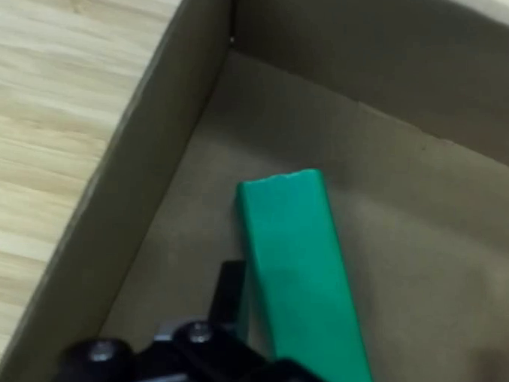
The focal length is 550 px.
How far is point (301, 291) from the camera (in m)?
0.170
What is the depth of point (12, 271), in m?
0.175
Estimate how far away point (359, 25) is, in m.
0.160
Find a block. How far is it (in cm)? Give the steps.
Position in the image: (306, 279)
Edges: (260, 306), (349, 284)
Size in pixels = sqrt((349 - 260)^2 + (306 - 284)^2) = 92 px
True size: about 2.9 cm
Distance from the camera = focal length * true size / size in pixels = 550 * 2.9 / 92 = 17.3 cm
